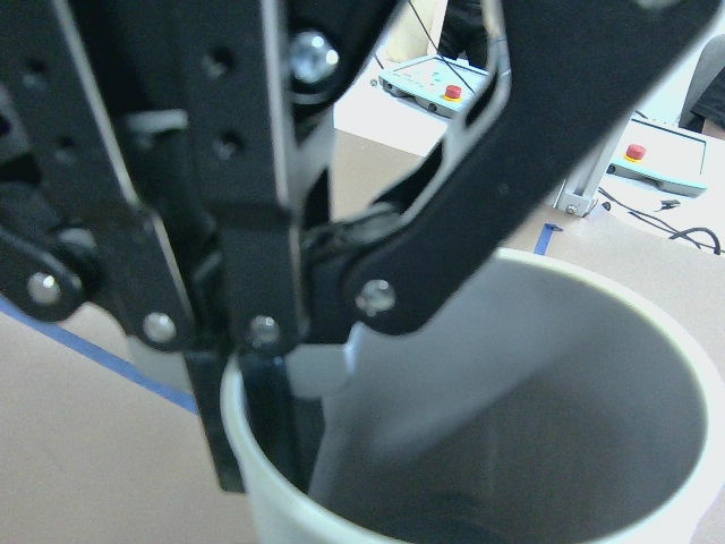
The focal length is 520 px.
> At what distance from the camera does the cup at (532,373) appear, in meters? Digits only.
0.134
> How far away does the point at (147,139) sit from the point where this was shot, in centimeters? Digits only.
7.5
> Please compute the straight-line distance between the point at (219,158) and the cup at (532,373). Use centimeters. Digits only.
10.0
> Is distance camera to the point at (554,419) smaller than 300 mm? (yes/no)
Yes.
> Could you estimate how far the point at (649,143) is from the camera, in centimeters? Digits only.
92.3
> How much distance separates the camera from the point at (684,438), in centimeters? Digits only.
9.3
